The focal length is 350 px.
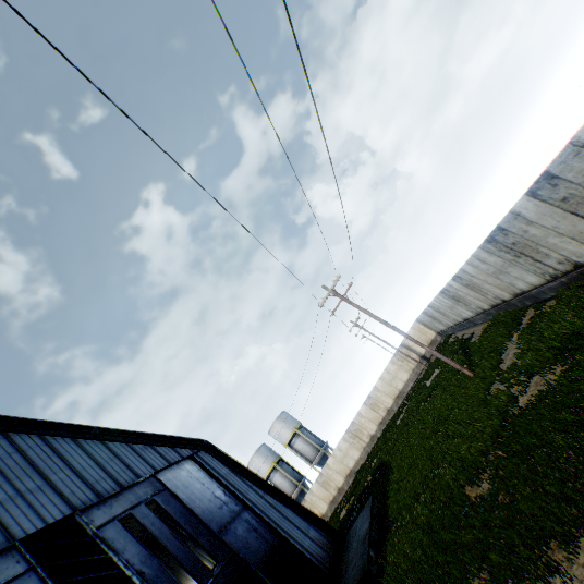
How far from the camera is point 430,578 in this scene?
33.1 feet

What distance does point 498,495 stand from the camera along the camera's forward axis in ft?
31.7

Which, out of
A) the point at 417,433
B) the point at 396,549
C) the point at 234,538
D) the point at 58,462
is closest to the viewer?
the point at 396,549

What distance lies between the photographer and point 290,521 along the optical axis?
68.6ft

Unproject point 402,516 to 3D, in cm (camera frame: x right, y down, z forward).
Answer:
(492, 1003, 1516)

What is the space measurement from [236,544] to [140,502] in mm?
5142

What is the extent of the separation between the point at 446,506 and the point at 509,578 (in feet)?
13.1

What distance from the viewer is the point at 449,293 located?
76.1ft

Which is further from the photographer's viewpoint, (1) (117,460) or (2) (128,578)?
(2) (128,578)

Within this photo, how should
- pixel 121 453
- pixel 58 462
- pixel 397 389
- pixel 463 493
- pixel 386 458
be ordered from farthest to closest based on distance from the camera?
pixel 397 389
pixel 386 458
pixel 121 453
pixel 58 462
pixel 463 493

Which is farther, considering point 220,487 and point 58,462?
point 220,487

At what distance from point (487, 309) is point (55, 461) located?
24.2 m

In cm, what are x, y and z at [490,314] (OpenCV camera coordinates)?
(1259, 147, 2187)

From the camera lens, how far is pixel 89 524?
42.5 feet

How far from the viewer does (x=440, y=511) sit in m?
12.1

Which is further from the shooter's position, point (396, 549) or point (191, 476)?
point (191, 476)

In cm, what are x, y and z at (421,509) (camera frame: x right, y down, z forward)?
(508, 858, 1341)

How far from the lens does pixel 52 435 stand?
16.3m

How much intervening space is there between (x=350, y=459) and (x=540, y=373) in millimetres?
34271

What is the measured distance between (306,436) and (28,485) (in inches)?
1561

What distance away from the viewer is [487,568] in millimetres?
8271

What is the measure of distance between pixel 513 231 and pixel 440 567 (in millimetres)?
10615

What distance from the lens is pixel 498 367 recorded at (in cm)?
1593
